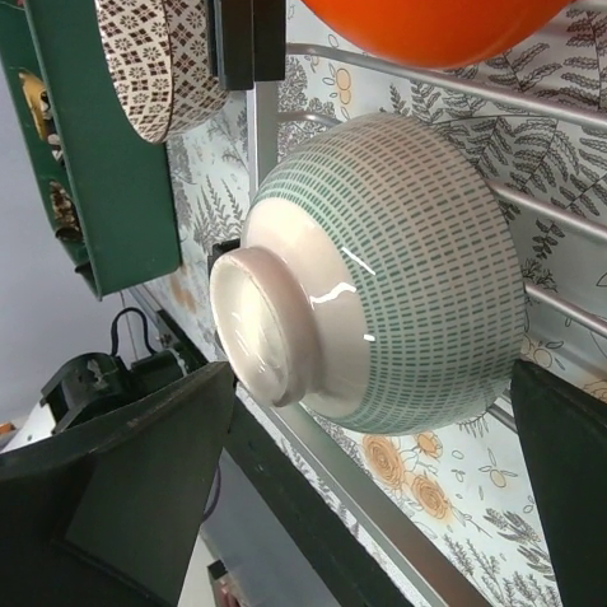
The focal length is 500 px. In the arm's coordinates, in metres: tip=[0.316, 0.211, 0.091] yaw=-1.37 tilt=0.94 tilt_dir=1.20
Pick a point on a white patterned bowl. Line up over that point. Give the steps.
White patterned bowl: pixel (367, 300)
Going straight down, the gripper lands at: (372, 371)
Gap right in the image ≈ 0.009 m
Gap up in the image ≈ 0.028 m
Image right, in the arm's axes = (cos(yaw), sin(yaw)) = (cos(-1.37), sin(-1.37)) = (0.199, -0.980)
Image up, in the arm's axes = (-sin(yaw), cos(yaw)) = (0.980, 0.199)
Move = gap right × image right + gap up × image up = 0.009 × (0.199, -0.980) + 0.028 × (0.980, 0.199) = (0.029, -0.003) m
New position = tip + move = (0.316, 0.211) + (0.029, -0.003) = (0.345, 0.208) m
Length of the move = √(0.029² + (-0.003)²) = 0.029 m
Lined up already (within 0.02 m)? 0.029 ≥ 0.02, so no
